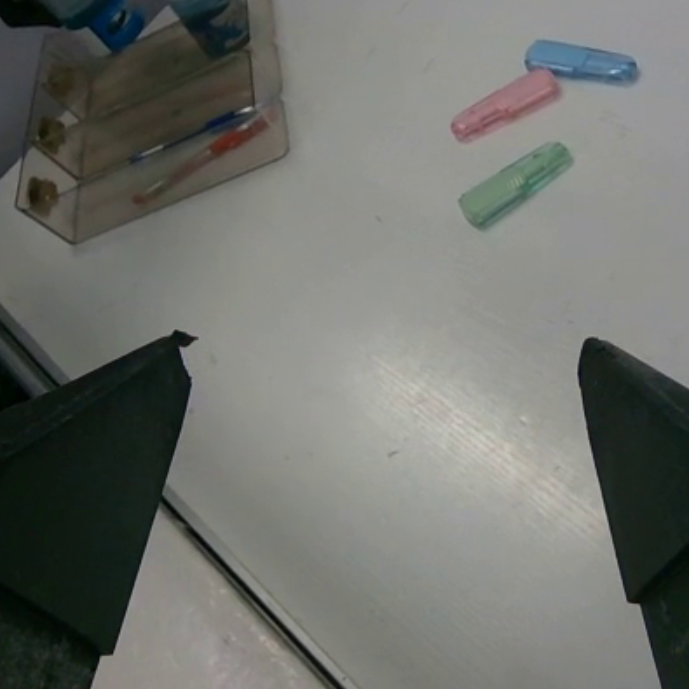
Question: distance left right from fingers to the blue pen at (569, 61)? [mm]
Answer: 124 millimetres to the right

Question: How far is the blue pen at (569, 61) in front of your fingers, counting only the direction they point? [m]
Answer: 0.365 metres

